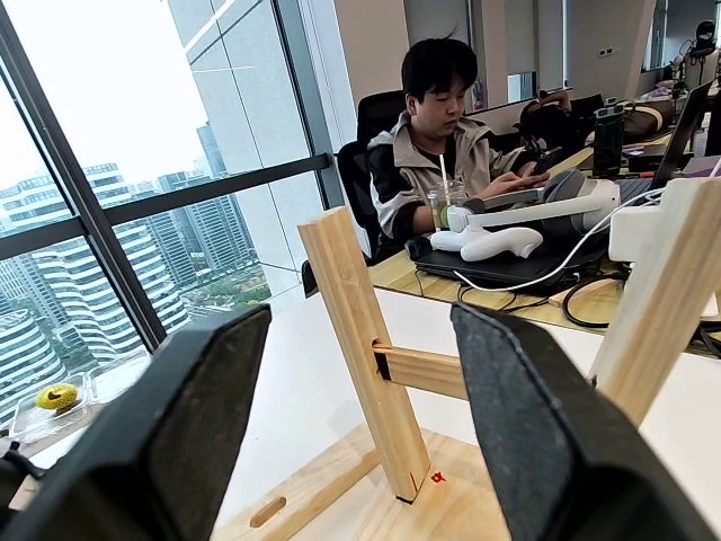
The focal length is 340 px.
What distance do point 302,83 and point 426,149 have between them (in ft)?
3.10

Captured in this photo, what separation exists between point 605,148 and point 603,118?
0.09 metres

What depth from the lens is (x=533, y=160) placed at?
116.9 cm

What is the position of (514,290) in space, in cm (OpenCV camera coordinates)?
(24.8, 0.0, 55.1)

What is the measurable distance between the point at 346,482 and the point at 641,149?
1.55 meters

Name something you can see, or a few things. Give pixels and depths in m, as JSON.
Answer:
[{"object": "crossbar", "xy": [423, 373], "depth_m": 0.217}]

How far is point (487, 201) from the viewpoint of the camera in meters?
0.82

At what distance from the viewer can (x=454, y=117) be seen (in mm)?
1043

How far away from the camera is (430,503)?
9.93 inches

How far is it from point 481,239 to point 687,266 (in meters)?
0.52

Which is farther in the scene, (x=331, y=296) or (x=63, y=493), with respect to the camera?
(x=331, y=296)

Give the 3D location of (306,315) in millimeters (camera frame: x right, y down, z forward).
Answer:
(-98, 46, 630)

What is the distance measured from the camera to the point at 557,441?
5.6cm

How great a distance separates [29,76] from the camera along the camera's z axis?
3.472 ft

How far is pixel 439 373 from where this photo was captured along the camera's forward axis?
0.21 metres

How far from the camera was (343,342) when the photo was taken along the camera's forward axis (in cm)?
21.5

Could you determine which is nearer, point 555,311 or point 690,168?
point 555,311

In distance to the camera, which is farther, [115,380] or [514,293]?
[115,380]
